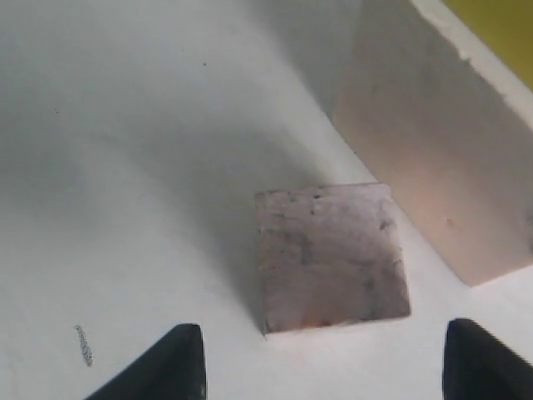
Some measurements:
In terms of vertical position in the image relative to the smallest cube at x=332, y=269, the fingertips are further down.
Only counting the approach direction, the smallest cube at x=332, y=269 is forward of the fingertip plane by 2 cm.
